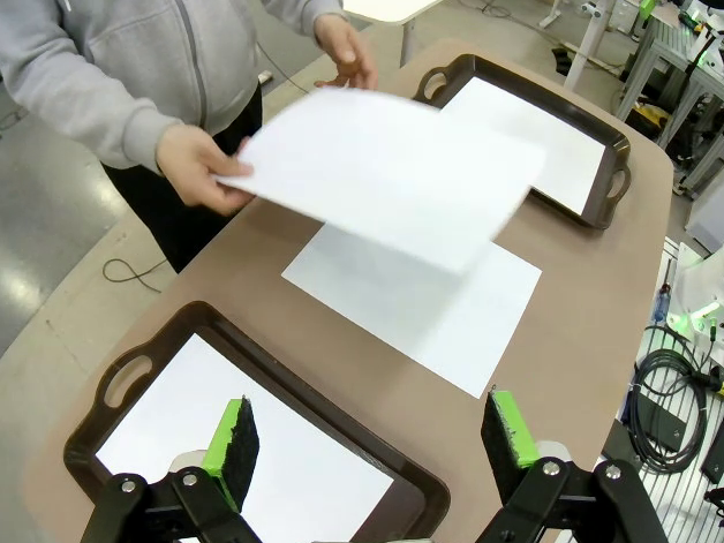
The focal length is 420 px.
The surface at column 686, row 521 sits 0.508 meters from the camera.
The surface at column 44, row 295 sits 1.516 meters from the camera.
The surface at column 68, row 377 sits 1.353 meters from the camera.
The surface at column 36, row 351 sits 1.392 meters from the camera.
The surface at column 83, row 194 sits 1.788 meters from the camera.
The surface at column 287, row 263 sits 0.554 meters from the camera.
